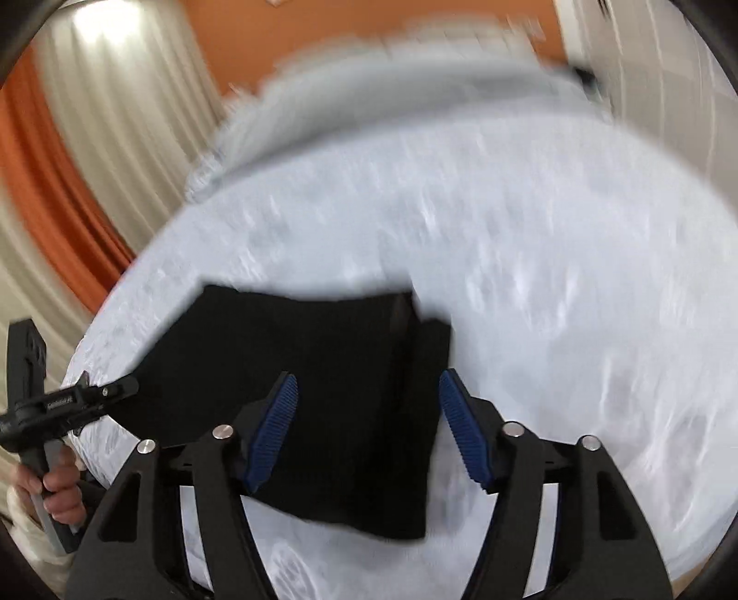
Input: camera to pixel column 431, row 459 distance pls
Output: The camera is 17.1 centimetres from pixel column 431, row 459.
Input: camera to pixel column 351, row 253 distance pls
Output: The camera is 35.9 centimetres from pixel column 351, row 253.
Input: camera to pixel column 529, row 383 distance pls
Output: The camera is 18.4 centimetres from pixel column 529, row 383.
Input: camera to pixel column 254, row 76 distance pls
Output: The camera is 159.6 centimetres from pixel column 254, row 76.
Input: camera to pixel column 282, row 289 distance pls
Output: The camera is 35.1 centimetres from pixel column 282, row 289.
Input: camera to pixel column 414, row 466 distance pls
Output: The camera is 15.4 centimetres from pixel column 414, row 466.
